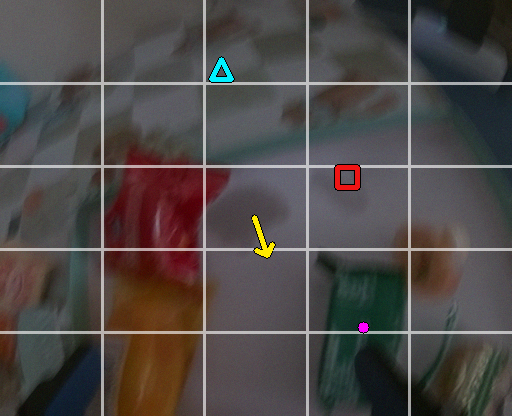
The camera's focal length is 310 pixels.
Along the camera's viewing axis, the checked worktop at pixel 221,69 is 0.284 metres out.
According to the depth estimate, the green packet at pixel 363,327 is 0.134 metres from the camera.
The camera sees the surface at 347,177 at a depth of 0.205 metres.
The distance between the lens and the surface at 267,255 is 0.186 metres.
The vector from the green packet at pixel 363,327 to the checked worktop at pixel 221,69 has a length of 0.261 metres.
